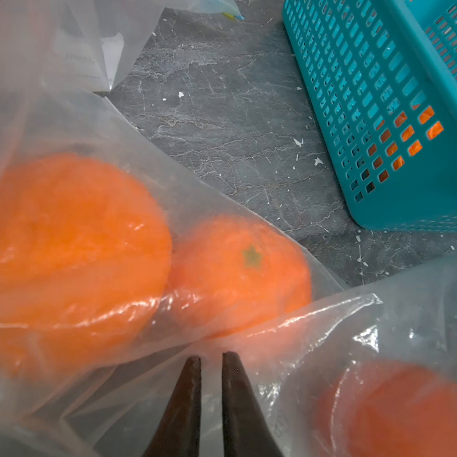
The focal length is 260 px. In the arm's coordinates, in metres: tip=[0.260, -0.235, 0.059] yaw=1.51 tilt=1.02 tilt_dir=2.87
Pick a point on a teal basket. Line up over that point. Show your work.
Teal basket: at (451, 104)
Where the gripper would land: (182, 375)
Error right in the image ≈ 0.100 m
Error up in the image ≈ 0.104 m
Image right, in the arm's axes = (cos(yaw), sin(yaw)) = (cos(1.51), sin(1.51)) = (0.061, 0.998)
Image up, in the arm's axes = (-sin(yaw), cos(yaw)) = (-0.998, 0.061)
Move = error right * image right + error up * image up = 0.100 * (0.061, 0.998) + 0.104 * (-0.998, 0.061) = (-0.098, 0.106) m
Target = tip + move = (0.260, -0.235) + (-0.098, 0.106) = (0.162, -0.129) m
Length of the move = sqrt((-0.098)^2 + 0.106^2) = 0.144 m
Lined up already (within 0.02 m)? 0.144 >= 0.02, so no
